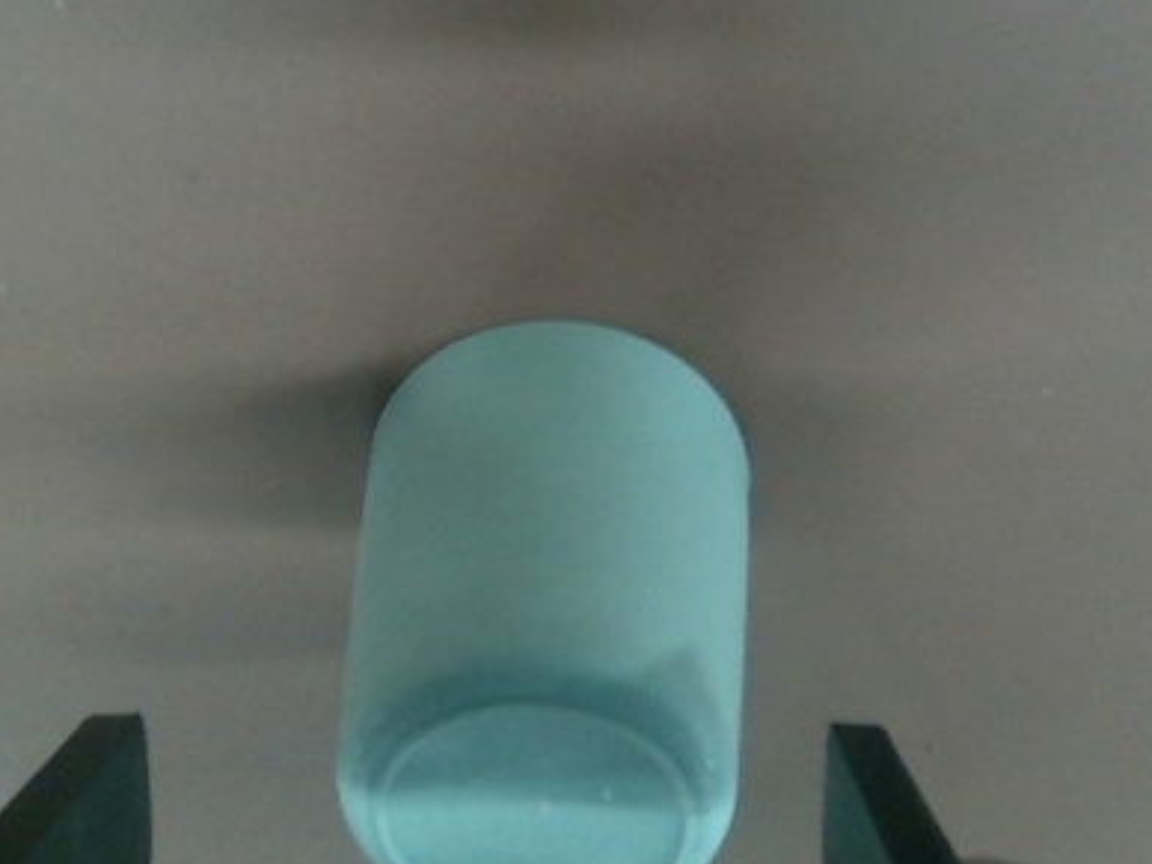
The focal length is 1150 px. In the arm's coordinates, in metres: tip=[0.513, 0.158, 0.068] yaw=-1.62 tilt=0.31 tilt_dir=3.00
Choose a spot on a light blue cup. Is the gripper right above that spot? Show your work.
Light blue cup: pixel (538, 770)
Spot straight below the gripper: (498, 749)
Offset right in the picture ~ 0.006 m
Offset up in the picture ~ 0.005 m
Picture right, in the arm's axes = (cos(yaw), sin(yaw)) = (cos(-1.62), sin(-1.62)) = (-0.049, -0.999)
Picture up, in the arm's axes = (-sin(yaw), cos(yaw)) = (0.999, -0.049)
Move = offset right * picture right + offset up * picture up = 0.006 * (-0.049, -0.999) + 0.005 * (0.999, -0.049) = (0.005, -0.006) m
Target = tip + move = (0.513, 0.158) + (0.005, -0.006) = (0.518, 0.152) m
Distance to move = sqrt(0.005**2 + (-0.006)**2) = 0.008 m
Lined up (within 0.02 m)? 0.008 < 0.02, so yes
